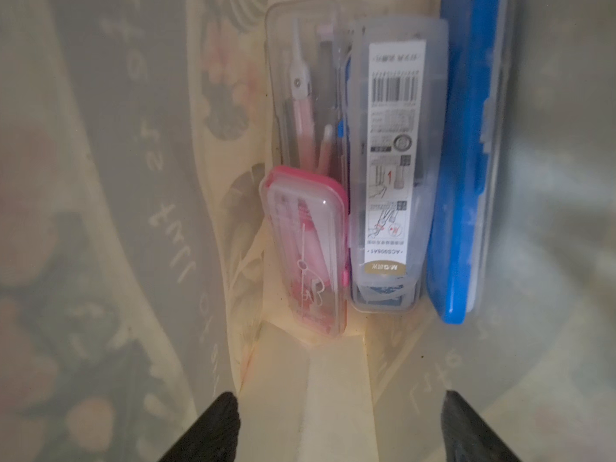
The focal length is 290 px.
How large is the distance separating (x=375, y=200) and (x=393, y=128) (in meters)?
0.04

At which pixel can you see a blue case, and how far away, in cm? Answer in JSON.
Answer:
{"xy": [466, 142], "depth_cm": 12.2}

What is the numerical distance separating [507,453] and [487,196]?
0.10 m

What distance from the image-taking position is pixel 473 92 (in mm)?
116

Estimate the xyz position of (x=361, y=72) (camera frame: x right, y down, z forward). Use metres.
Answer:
(0.025, -0.068, 0.132)

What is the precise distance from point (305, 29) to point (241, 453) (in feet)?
0.89

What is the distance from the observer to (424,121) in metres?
0.14

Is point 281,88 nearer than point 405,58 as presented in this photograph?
No

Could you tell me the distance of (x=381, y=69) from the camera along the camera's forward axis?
0.13 metres

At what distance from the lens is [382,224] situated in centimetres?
16.6

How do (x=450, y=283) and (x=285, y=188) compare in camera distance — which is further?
(x=285, y=188)

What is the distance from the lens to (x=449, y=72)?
12.8 centimetres

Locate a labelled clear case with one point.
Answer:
(395, 165)

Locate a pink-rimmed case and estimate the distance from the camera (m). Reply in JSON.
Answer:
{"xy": [306, 251], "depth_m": 0.208}

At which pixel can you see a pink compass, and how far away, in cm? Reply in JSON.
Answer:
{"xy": [306, 94], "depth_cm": 19.9}

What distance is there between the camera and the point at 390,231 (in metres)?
0.17

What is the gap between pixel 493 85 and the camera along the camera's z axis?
113 millimetres

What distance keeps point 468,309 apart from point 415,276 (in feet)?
0.13

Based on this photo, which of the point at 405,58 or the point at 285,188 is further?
the point at 285,188

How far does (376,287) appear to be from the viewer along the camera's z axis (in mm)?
192

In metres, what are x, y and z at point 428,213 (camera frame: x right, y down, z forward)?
(0.069, -0.009, 0.158)
